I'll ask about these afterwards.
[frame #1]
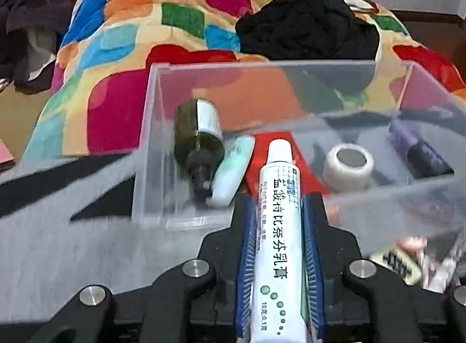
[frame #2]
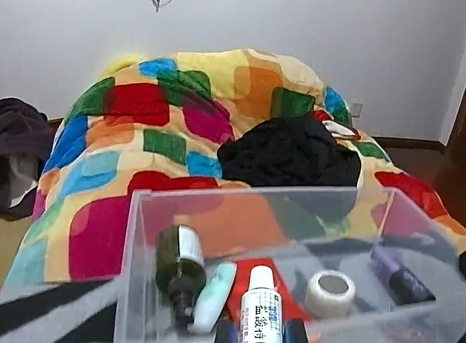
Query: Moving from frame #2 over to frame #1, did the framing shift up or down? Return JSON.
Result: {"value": "down"}
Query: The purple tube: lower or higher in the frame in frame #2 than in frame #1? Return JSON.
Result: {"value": "lower"}
